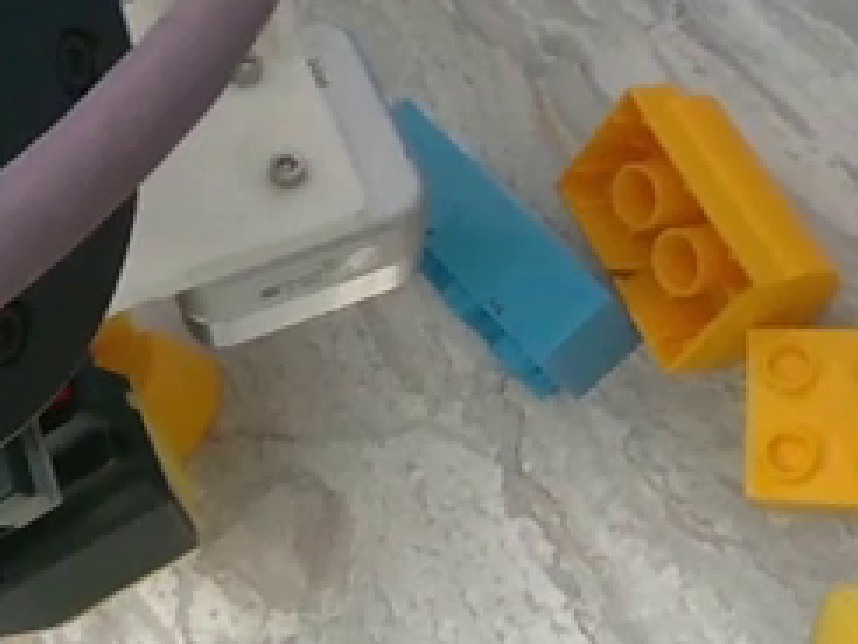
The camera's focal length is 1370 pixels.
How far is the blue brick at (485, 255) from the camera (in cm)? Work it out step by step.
Actual span ≈ 2.5 cm
Endpoints: (441, 300), (530, 211)
Apparent span = sqrt((530 - 441)^2 + (300 - 211)^2) = 126 px
Distance = focal length * actual span / apparent span = 1370 * 2.5 / 126 = 27.2 cm
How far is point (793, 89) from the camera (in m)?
0.289
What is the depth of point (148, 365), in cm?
29.6
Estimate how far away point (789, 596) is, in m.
0.252
